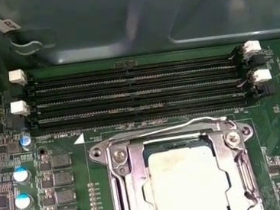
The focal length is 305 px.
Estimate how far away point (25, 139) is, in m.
0.178
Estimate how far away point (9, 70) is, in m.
0.201
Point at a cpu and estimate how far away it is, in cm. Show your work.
Location: (186, 185)
Edges: (144, 193), (229, 181)
Apparent size = √((229 - 144)² + (193 - 181)²) = 86 px
Actual size ≈ 5.0 cm
Depth = focal length · actual size / apparent size = 305 · 5.0 / 86 = 17.7 cm
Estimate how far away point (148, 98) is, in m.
0.194
